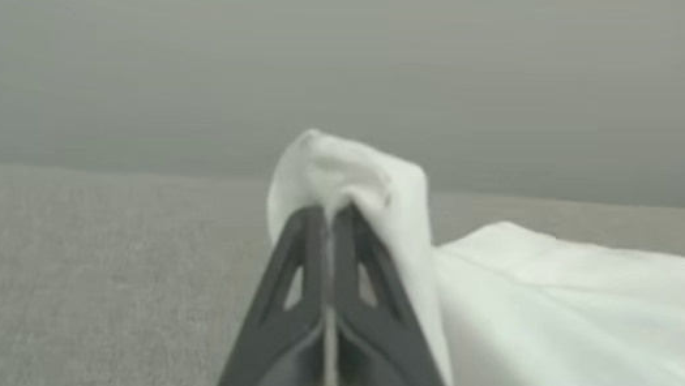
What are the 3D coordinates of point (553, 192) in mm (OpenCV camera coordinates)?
(236, -1, 726)

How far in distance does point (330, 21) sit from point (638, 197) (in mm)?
428

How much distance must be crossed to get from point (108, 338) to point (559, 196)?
1.896 feet

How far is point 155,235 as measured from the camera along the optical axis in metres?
0.33

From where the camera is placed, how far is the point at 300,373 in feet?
0.24

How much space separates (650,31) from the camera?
1.991 feet

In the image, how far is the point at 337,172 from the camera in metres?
0.10

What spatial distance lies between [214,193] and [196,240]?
50 mm

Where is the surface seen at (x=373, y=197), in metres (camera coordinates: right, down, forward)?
(0.005, 0.001, 0.097)

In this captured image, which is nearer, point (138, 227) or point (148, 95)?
point (138, 227)

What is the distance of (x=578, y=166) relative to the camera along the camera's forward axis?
70.5 centimetres

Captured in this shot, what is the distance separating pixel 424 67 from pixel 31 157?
39.3cm

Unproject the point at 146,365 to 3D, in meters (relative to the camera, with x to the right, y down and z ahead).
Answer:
(-0.083, 0.073, 0.264)

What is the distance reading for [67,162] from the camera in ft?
2.03

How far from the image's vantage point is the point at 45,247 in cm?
30.9

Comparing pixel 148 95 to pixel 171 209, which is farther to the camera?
pixel 148 95

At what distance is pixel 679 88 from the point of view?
2.149ft

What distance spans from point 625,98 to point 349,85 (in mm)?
284

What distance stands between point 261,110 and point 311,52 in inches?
3.01

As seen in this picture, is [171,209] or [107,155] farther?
[107,155]

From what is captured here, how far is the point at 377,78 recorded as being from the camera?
602 mm
